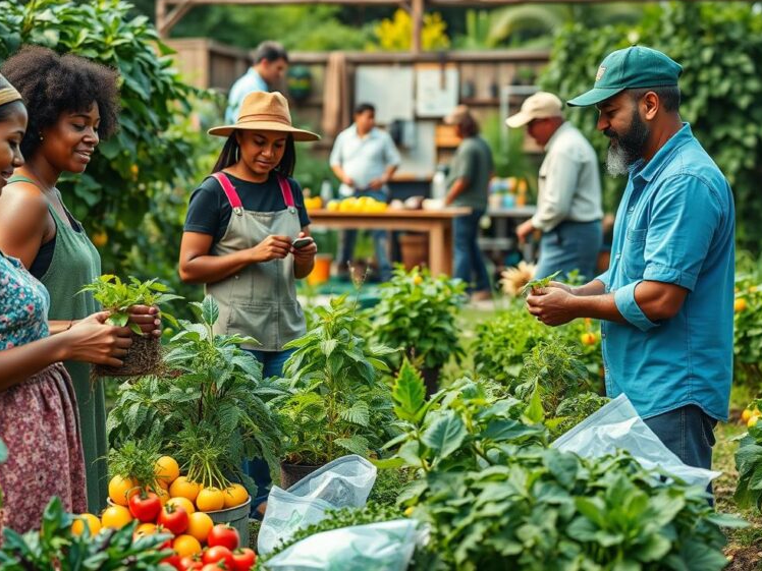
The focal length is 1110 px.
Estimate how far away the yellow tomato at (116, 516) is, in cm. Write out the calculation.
Opposite edges: (100, 518), (132, 518)
Actual size ≈ 8.4 cm
Size in the image = 132 − 100 = 32 px
Depth = focal length × actual size ÷ size in the image = 1110 × 8.4 ÷ 32 = 291.4 cm
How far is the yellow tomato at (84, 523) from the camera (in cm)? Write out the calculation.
Opposite edges: (71, 526), (102, 526)
Actual size ≈ 6.8 cm
Size in the image = 102 − 71 = 31 px
Depth = focal length × actual size ÷ size in the image = 1110 × 6.8 ÷ 31 = 243.5 cm
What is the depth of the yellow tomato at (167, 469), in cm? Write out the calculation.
Opposite edges: (167, 455), (167, 486)
Actual size ≈ 9.3 cm
Size in the image = 486 − 455 = 31 px
Depth = focal length × actual size ÷ size in the image = 1110 × 9.3 ÷ 31 = 333.0 cm
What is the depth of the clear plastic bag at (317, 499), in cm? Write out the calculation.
Opposite edges: (258, 530), (377, 471)
Actual size ≈ 39.7 cm
Size in the image = √((377 − 258)² + (530 − 471)²) = 133 px
Depth = focal length × actual size ÷ size in the image = 1110 × 39.7 ÷ 133 = 331.3 cm
